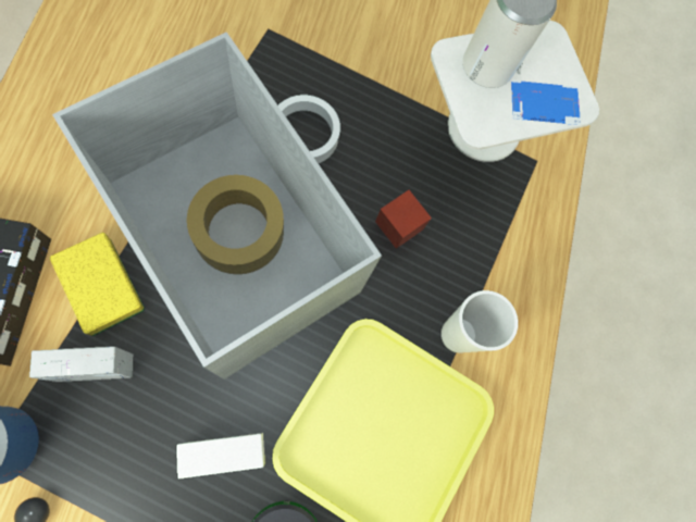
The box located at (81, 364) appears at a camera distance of 58.9 cm.
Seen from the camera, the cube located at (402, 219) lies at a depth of 70.2 cm.
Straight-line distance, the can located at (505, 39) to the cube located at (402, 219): 23.5 cm.
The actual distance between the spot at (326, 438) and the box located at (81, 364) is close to 28.6 cm.
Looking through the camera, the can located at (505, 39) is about 59.6 cm away.
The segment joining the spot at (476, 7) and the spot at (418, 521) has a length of 73.8 cm.
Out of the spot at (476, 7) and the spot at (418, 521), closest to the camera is the spot at (418, 521).
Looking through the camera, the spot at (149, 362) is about 66.8 cm away.
